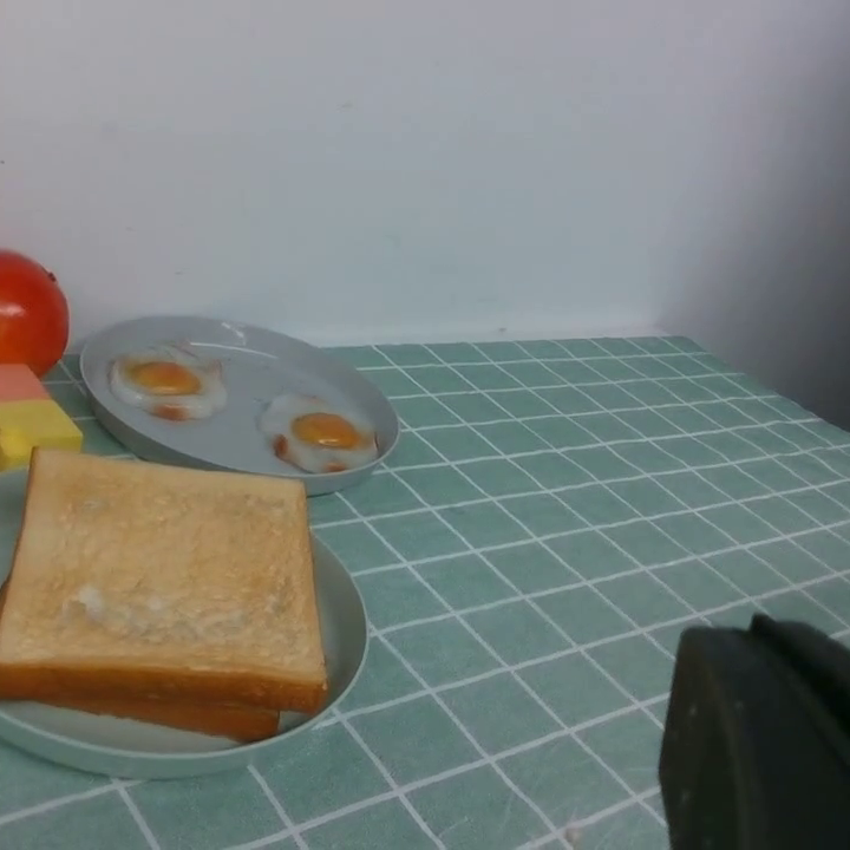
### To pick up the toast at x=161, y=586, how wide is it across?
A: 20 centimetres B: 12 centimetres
B

